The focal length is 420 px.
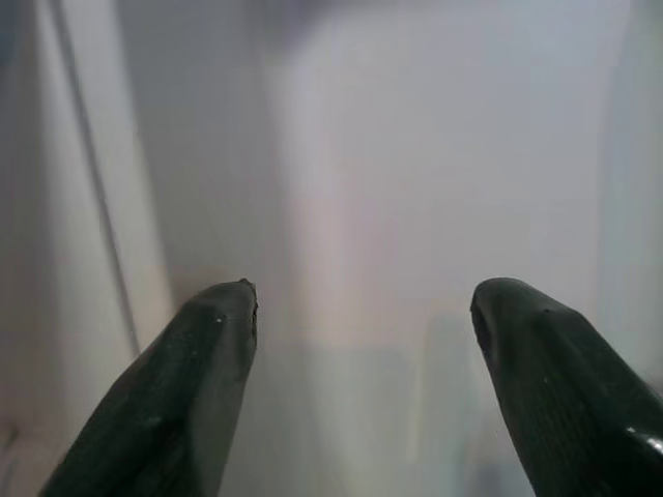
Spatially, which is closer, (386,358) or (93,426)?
(93,426)

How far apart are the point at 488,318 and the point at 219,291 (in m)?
0.06

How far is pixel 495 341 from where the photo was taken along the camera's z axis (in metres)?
0.09

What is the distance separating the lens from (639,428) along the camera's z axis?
0.05m

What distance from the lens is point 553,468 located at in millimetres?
66

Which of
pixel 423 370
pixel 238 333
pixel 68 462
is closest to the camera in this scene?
pixel 68 462

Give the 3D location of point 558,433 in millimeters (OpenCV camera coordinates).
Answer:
(35, 28, 65)

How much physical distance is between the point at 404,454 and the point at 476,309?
0.10 meters

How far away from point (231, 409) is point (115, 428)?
2.6 centimetres

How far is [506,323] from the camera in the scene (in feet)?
0.26

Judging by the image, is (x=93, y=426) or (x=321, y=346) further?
(x=321, y=346)

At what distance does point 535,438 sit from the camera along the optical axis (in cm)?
7.2

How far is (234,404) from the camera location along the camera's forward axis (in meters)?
0.08

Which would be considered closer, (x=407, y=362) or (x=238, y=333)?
(x=238, y=333)

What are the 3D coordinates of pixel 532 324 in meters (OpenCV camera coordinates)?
(0.034, 0.013, 0.073)

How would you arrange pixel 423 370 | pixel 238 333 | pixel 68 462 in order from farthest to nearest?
pixel 423 370, pixel 238 333, pixel 68 462

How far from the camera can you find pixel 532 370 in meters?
0.07

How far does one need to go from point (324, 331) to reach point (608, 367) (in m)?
0.10

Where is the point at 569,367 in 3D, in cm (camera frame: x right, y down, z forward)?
(3.6, 1.8, 6.5)

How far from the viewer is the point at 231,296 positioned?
8.5 centimetres

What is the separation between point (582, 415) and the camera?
6.1 centimetres

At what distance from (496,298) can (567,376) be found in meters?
0.02

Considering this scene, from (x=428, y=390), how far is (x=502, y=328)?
8.1 cm
